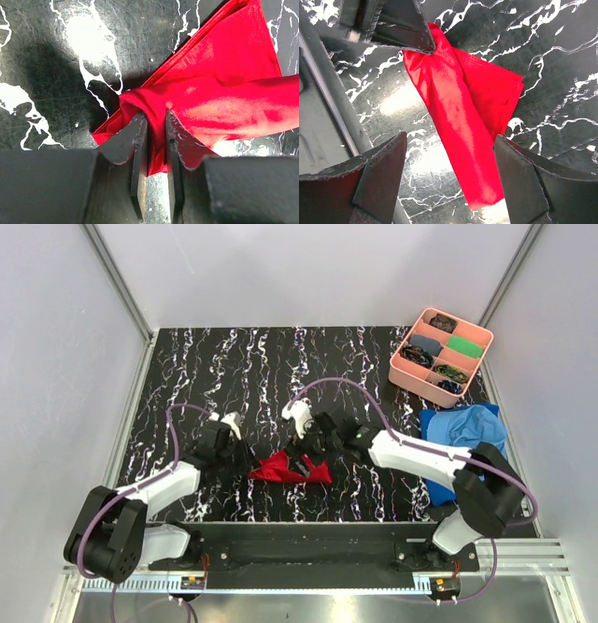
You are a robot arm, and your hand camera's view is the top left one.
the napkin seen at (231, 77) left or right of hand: Right
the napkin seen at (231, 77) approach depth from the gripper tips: 4.9 cm
